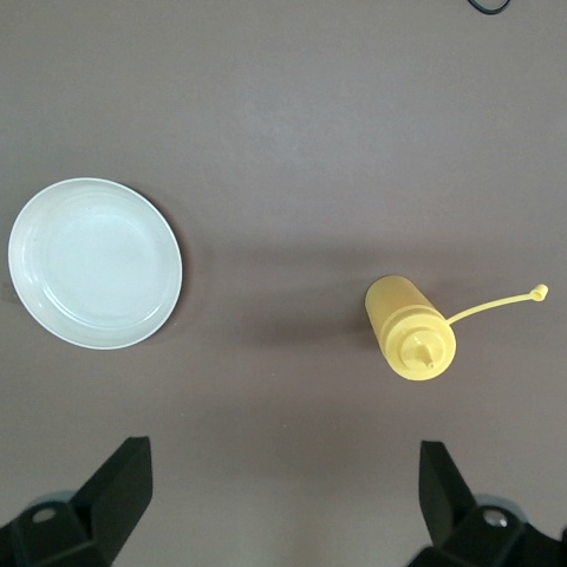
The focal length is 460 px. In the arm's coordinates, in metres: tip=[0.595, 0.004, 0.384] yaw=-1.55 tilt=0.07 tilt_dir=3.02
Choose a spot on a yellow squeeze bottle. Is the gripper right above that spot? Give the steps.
Yellow squeeze bottle: at (415, 336)
Going straight down, the gripper lands at: (310, 275)
Error right in the picture ≈ 0.092 m
Error up in the picture ≈ -0.025 m
Picture right, in the arm's axes = (cos(yaw), sin(yaw)) = (cos(-1.55), sin(-1.55)) = (0.021, -1.000)
Picture up, in the arm's axes = (-sin(yaw), cos(yaw)) = (1.000, 0.021)
Move = error right * picture right + error up * picture up = 0.092 * (0.021, -1.000) + (-0.025) * (1.000, 0.021) = (-0.023, -0.093) m
Goal = tip + move = (0.595, 0.004) + (-0.023, -0.093) = (0.572, -0.089) m
Distance to move = sqrt((-0.023)^2 + (-0.093)^2) = 0.096 m
Lined up (within 0.02 m)? 0.096 >= 0.02, so no
